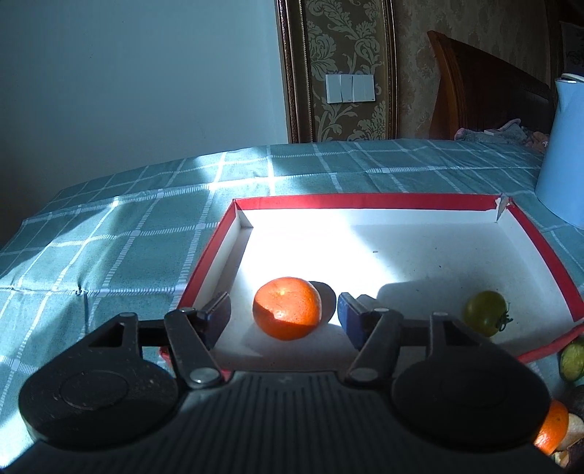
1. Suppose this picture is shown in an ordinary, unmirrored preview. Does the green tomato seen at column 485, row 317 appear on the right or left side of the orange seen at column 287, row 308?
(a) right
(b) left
a
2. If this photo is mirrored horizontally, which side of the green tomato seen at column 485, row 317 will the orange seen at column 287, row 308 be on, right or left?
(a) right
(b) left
a
